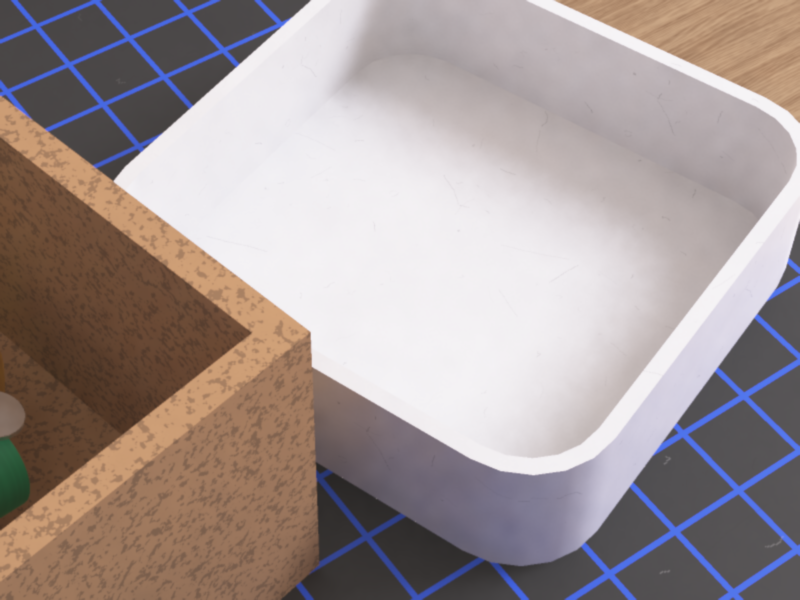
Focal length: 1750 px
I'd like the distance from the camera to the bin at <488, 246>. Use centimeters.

64.3 centimetres

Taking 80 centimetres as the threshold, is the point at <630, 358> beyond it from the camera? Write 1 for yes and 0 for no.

0

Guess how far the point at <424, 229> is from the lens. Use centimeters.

64.8 centimetres

